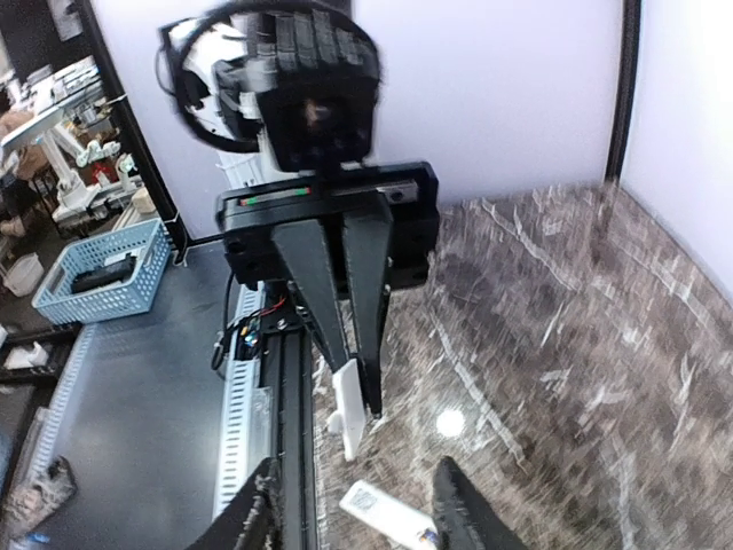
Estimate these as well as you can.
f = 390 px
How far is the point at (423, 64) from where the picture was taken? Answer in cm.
From the look of it, the point at (423, 64) is 62.4 cm from the camera.
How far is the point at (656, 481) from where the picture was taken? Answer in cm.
From the look of it, the point at (656, 481) is 31.7 cm from the camera.
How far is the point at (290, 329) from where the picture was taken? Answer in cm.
From the look of it, the point at (290, 329) is 58.5 cm from the camera.
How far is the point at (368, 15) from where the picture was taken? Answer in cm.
From the look of it, the point at (368, 15) is 55.6 cm from the camera.
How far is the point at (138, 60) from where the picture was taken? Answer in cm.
From the look of it, the point at (138, 60) is 55.3 cm from the camera.
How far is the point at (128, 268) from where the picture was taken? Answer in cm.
From the look of it, the point at (128, 268) is 74.4 cm from the camera.
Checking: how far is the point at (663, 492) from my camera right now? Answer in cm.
The estimated depth of the point at (663, 492) from the camera is 30.6 cm.
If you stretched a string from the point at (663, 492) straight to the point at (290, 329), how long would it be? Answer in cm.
The distance of the point at (663, 492) from the point at (290, 329) is about 55.7 cm.
